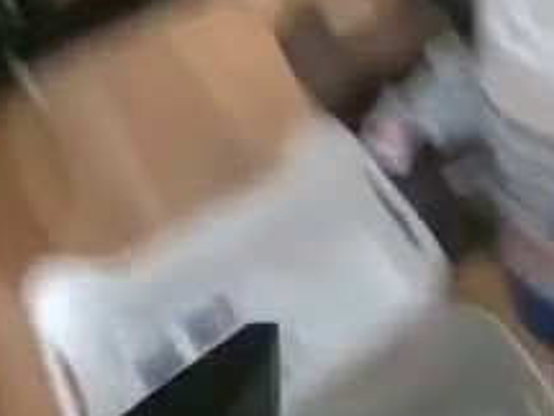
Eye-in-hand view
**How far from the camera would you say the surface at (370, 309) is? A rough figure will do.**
Depth: 48 centimeters.

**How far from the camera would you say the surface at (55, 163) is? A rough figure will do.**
Depth: 64 centimeters.

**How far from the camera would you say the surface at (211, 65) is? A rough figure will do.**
Depth: 66 centimeters.

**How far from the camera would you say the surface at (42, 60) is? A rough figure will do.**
Depth: 72 centimeters.

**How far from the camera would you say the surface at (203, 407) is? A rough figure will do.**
Depth: 8 centimeters.

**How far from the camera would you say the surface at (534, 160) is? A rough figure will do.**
Depth: 31 centimeters.

